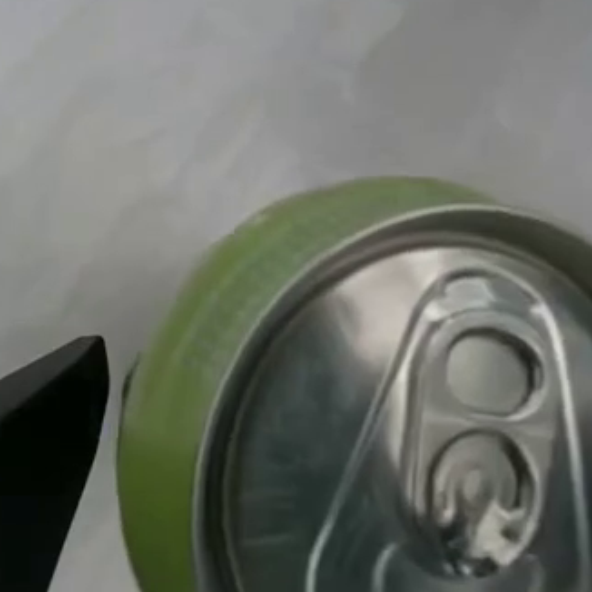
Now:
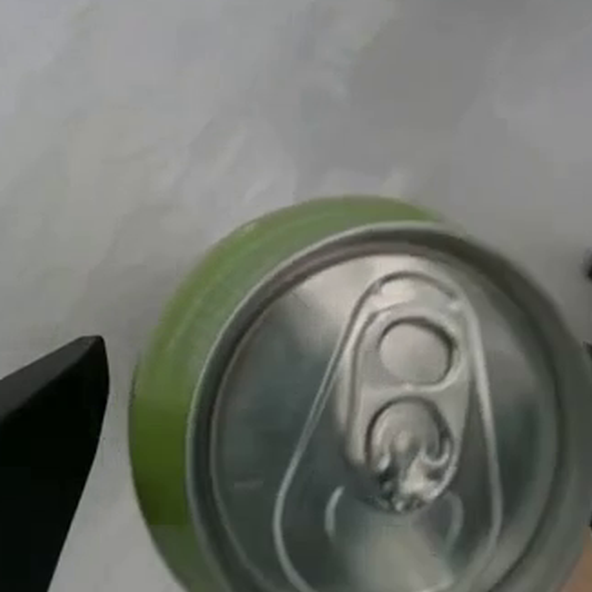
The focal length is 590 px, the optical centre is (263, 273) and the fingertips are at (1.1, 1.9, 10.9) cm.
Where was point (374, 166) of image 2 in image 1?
[386, 164]
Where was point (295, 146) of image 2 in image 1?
[302, 140]
